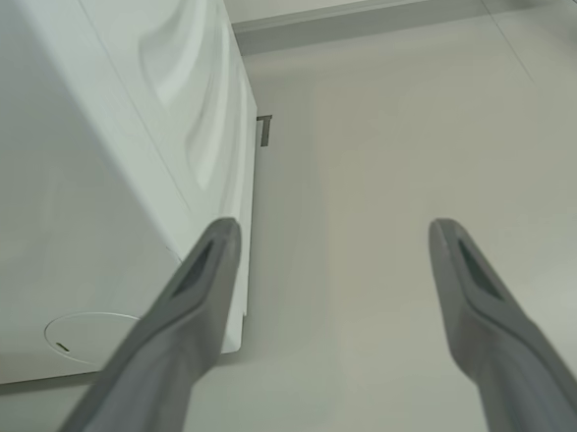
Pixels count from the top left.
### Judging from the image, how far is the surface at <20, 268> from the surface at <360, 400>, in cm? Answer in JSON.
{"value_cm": 28.4}

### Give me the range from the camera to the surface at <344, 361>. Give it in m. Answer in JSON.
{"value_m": 0.440}

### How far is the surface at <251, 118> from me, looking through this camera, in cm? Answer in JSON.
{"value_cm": 69.4}

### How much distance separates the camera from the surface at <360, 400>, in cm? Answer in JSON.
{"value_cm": 41.1}

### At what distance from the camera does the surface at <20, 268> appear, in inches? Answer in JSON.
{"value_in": 13.2}

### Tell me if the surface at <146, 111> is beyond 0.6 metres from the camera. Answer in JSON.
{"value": false}

